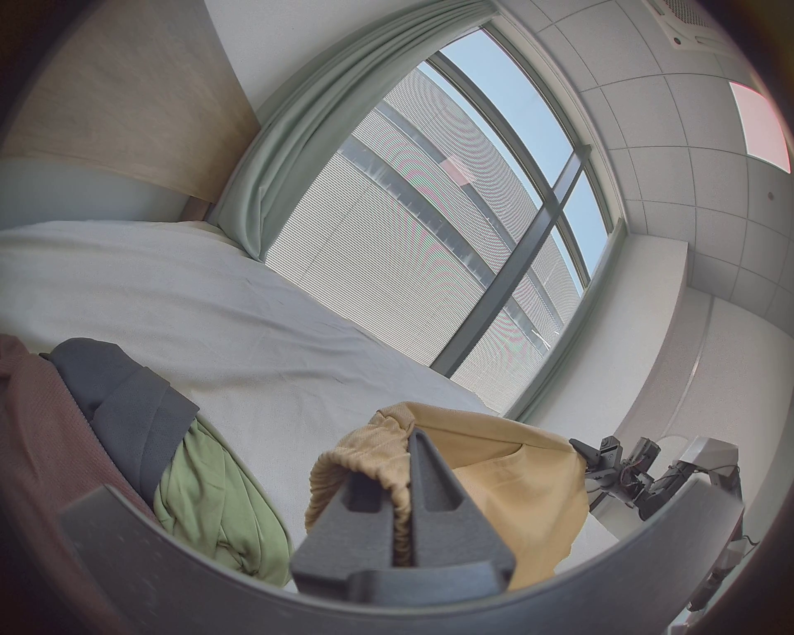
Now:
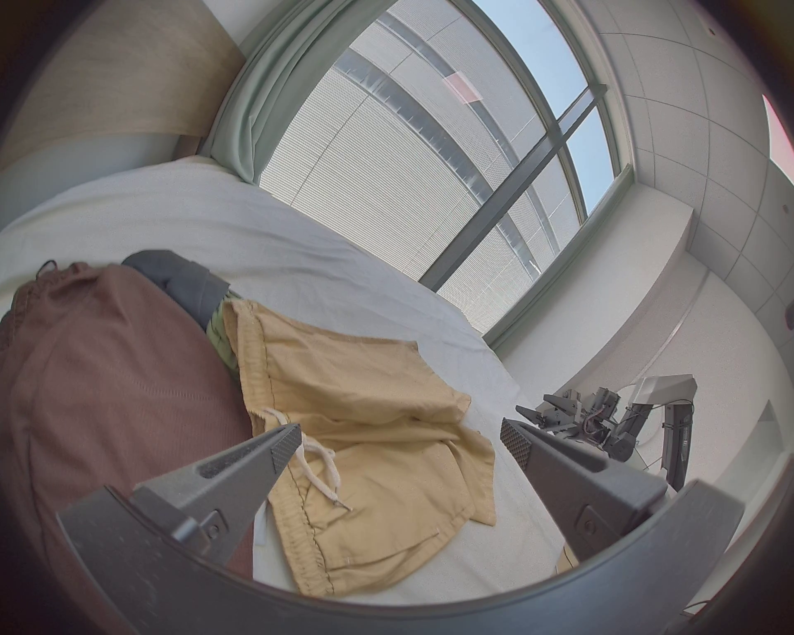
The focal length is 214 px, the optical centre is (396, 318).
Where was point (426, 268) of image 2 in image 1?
[436, 353]
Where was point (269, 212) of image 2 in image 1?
[271, 294]
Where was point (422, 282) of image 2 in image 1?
[433, 368]
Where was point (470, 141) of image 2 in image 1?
[475, 221]
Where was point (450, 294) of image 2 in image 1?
[464, 380]
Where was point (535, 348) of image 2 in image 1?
[557, 425]
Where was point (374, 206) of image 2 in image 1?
[383, 291]
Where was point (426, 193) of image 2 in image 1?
[435, 276]
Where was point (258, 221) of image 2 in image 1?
[257, 305]
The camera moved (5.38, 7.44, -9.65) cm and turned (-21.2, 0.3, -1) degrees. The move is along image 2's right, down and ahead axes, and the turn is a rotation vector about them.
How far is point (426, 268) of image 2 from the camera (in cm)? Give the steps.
Match in image 1: (436, 353)
Lens distortion: small
Without the rotation = (436, 353) rotated by (21.2, -0.3, 1) degrees = (435, 274)
Disparity in x = 435 - 426 = 9 px, too small to triangulate
Depth by eye ≈ 158.9 cm
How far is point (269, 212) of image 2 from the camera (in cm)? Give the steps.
Match in image 1: (271, 294)
Lens distortion: too large to triangulate
Depth by eye ≈ 64.0 cm
